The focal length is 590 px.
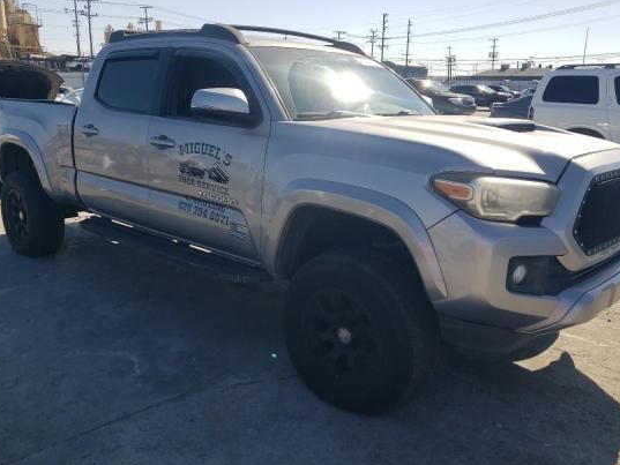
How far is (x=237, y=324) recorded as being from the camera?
14.1ft

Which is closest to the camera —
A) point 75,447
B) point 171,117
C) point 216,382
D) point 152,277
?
point 75,447

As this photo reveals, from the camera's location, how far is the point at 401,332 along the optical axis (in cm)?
278

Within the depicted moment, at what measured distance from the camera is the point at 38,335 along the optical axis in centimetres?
402

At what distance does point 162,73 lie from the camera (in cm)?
421

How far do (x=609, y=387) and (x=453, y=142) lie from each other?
1.81 m

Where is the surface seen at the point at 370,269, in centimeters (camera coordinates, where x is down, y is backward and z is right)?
(18, -288, 29)

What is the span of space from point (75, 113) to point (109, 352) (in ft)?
7.16

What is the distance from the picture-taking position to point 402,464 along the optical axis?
2.73 m

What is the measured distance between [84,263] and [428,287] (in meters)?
3.93

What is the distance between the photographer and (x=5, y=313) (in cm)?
439

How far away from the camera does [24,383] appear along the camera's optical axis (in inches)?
133

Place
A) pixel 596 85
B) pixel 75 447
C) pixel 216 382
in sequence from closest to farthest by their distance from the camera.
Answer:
pixel 75 447, pixel 216 382, pixel 596 85

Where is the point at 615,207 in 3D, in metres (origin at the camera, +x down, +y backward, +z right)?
(-0.13, -3.00, 1.57)

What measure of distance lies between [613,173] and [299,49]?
7.07 ft

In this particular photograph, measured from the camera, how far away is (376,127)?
3.17 meters

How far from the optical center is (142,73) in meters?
4.44

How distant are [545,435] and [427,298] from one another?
0.92 meters

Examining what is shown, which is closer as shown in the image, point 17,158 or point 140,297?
point 140,297

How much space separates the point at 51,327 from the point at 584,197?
350 cm

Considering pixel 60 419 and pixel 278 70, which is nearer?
pixel 60 419

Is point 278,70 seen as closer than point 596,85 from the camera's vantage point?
Yes

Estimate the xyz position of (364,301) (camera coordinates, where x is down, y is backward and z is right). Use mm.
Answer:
(337, -2880, 265)
